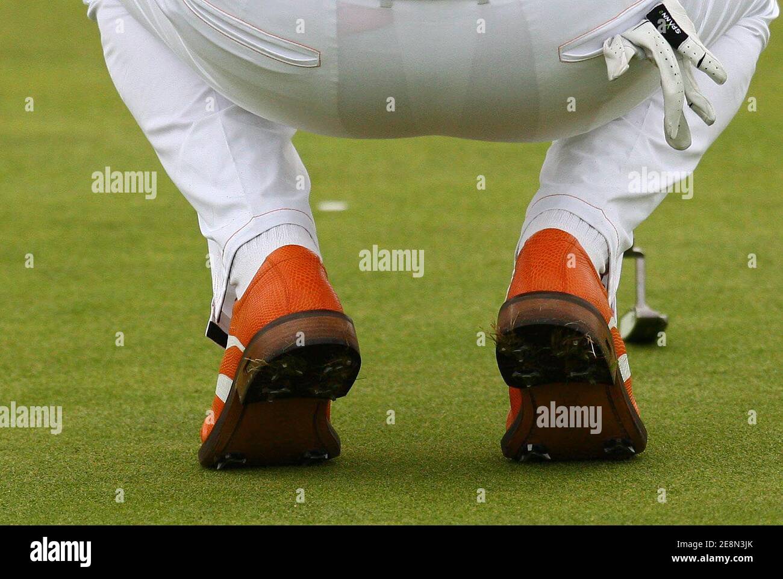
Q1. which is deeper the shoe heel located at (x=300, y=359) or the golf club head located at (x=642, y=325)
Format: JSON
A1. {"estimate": "golf club head"}

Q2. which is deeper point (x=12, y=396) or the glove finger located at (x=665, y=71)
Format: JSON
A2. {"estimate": "point (x=12, y=396)"}

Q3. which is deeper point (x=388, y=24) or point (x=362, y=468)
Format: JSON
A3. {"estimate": "point (x=362, y=468)"}

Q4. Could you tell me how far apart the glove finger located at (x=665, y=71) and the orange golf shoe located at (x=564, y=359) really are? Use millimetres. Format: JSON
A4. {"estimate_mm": 197}

